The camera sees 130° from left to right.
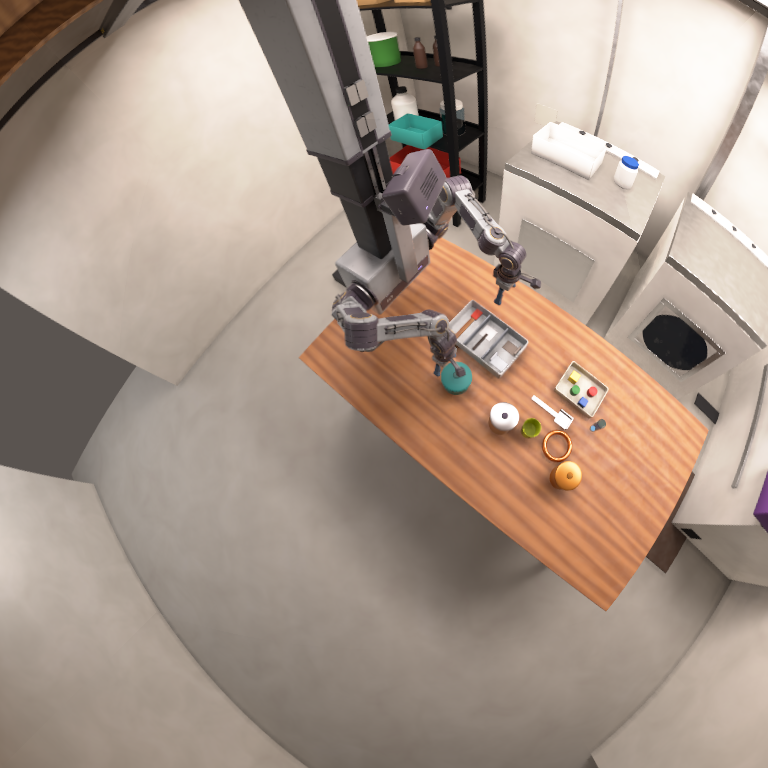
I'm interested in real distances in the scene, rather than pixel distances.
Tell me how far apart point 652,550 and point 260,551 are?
252.5cm

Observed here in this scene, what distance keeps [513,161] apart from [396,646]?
279.8 centimetres

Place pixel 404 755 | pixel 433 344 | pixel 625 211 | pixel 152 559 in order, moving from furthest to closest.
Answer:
pixel 152 559 > pixel 404 755 > pixel 625 211 > pixel 433 344

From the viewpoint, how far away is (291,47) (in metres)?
0.374

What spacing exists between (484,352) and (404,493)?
104.0cm

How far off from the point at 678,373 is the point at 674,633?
1.761 meters

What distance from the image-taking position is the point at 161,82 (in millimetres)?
984

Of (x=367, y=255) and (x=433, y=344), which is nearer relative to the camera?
(x=433, y=344)

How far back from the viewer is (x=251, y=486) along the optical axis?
209.1 centimetres

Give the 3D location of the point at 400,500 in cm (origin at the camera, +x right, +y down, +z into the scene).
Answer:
(9.6, 68.1, 189.4)

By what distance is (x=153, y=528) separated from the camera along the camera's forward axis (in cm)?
212.6

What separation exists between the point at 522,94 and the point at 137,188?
2633 millimetres

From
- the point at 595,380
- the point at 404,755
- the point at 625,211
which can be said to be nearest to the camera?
the point at 595,380

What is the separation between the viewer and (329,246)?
8.608ft

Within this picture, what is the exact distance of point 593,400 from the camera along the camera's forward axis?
1.100 m

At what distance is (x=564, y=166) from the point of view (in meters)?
1.322

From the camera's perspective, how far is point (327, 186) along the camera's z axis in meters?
2.426

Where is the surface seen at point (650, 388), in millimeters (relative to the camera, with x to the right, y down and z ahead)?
(1069, 18, 1062)

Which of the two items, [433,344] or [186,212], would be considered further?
[186,212]

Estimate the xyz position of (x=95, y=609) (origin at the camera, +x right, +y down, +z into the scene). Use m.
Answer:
(-2.040, 1.595, 1.370)

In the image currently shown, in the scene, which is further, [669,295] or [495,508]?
[669,295]

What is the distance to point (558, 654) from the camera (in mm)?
1379

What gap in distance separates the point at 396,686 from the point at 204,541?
164.3 cm
